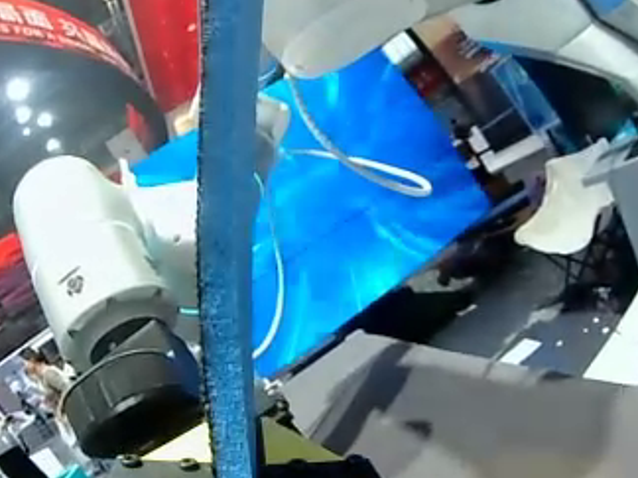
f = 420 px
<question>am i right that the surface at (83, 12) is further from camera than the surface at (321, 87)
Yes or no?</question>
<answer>yes</answer>
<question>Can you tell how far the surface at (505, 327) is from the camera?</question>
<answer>208 cm</answer>
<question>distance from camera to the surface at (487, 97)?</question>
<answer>440 cm</answer>
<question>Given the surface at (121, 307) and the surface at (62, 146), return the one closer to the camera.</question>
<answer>the surface at (121, 307)</answer>
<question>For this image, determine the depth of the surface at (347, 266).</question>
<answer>259 cm</answer>
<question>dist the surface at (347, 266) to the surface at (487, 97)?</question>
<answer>315 cm</answer>
